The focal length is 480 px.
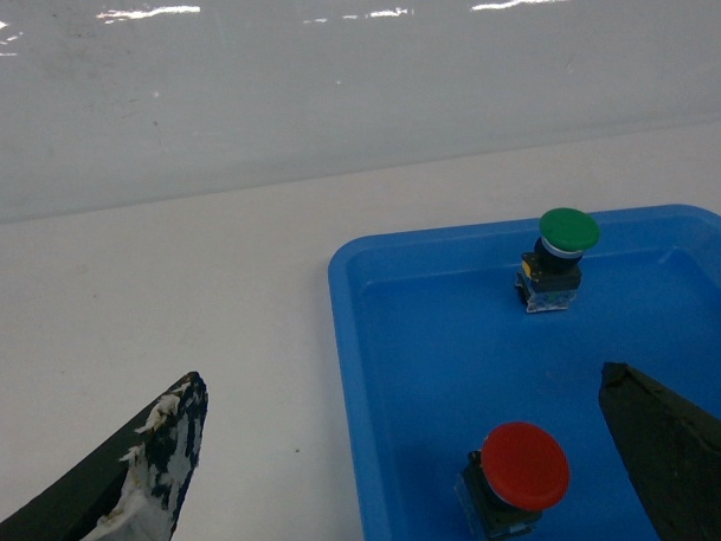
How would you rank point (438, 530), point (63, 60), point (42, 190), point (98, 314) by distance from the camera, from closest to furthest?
point (438, 530) → point (98, 314) → point (63, 60) → point (42, 190)

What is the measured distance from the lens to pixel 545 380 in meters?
0.314

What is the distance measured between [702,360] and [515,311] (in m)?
0.129

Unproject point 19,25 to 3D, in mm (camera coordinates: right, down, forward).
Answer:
(-271, -195, 387)

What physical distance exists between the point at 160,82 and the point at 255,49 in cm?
8.9

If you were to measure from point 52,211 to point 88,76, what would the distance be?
13.5 cm

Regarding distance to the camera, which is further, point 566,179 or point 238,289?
point 566,179

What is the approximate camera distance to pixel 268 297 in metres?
0.370

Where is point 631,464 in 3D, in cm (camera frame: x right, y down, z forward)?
(5.4, 3.9, 9.3)

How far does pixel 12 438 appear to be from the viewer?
0.970 ft

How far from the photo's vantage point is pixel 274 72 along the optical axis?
0.444m

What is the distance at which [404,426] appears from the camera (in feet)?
0.960

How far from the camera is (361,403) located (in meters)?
0.273

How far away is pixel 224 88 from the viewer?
0.442 metres

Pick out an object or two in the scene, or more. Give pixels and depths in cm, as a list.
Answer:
- green-capped button [568, 231]: 30.4 cm
- tray [345, 291]: 33.1 cm
- red button [523, 464]: 20.4 cm

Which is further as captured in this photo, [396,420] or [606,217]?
[606,217]

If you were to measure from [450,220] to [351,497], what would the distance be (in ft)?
0.833

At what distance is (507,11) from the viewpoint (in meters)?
0.458
